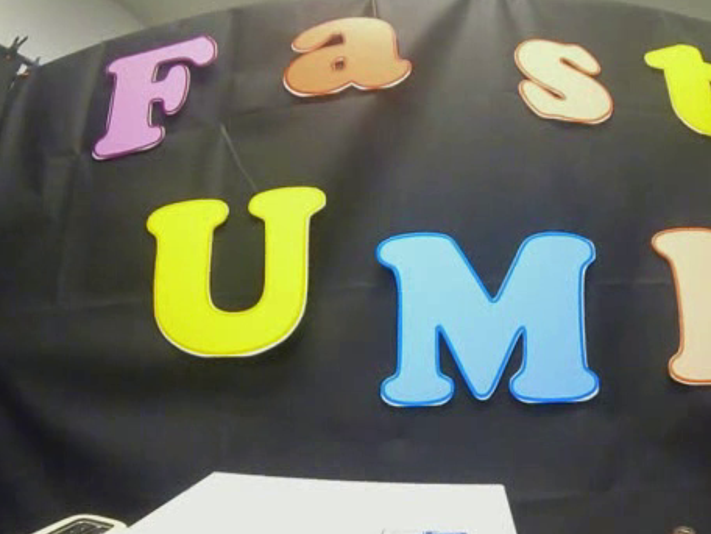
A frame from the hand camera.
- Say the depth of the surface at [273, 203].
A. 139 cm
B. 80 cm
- B
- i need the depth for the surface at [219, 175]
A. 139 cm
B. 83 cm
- B
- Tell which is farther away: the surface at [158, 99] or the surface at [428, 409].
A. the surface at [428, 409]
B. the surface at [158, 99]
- B
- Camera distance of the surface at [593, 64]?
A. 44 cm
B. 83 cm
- B
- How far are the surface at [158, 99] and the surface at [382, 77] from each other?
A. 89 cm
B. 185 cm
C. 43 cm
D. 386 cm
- C
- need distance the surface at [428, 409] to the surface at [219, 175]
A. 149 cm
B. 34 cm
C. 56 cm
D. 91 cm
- C
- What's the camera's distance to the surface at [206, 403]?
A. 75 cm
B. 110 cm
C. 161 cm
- A
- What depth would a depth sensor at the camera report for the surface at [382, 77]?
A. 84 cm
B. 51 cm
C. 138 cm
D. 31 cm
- A
